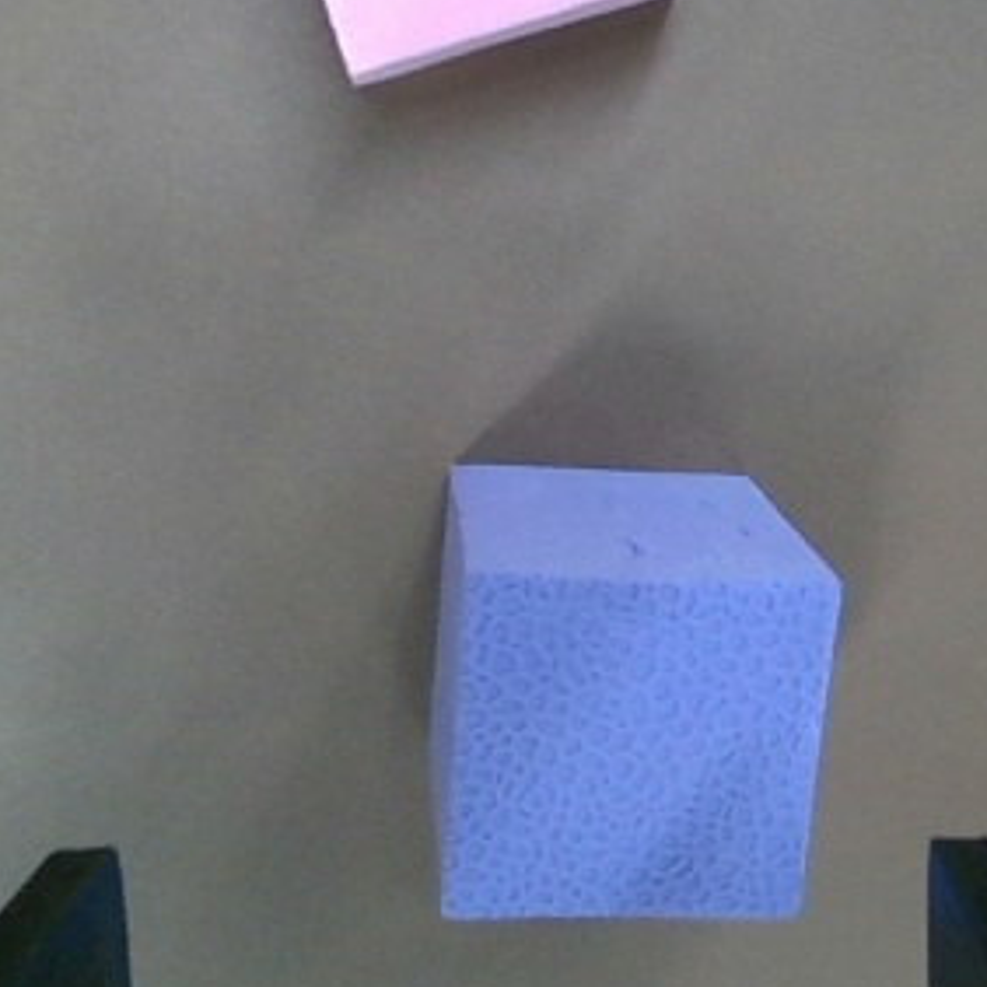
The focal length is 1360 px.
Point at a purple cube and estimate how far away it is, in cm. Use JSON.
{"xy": [635, 691], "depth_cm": 21.5}
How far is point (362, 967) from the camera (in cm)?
27.9
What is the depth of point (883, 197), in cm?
26.5
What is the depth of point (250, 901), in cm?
27.3
